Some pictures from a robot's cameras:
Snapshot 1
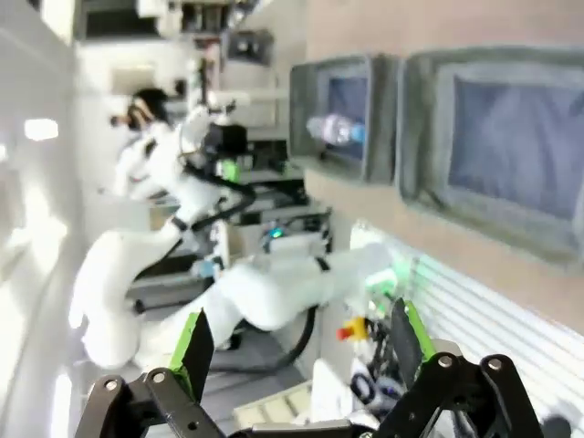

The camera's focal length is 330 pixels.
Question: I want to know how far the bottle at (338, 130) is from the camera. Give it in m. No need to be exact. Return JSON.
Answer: {"value_m": 0.6}

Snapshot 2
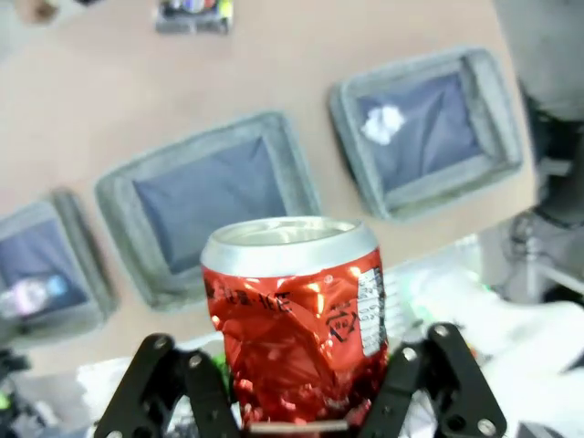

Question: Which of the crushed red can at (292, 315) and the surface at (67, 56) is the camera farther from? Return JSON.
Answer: {"value": "surface at (67, 56)"}

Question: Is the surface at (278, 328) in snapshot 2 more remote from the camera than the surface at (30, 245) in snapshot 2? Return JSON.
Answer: {"value": false}

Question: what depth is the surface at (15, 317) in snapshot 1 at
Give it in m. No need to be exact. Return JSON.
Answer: {"value_m": 2.0}

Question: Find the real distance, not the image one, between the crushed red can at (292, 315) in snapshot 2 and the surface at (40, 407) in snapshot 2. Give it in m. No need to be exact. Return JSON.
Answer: {"value_m": 2.5}

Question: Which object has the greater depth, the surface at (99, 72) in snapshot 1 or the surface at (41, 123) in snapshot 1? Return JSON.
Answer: {"value": "surface at (99, 72) in snapshot 1"}

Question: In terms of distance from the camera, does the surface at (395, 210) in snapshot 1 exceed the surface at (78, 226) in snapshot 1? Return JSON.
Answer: {"value": false}

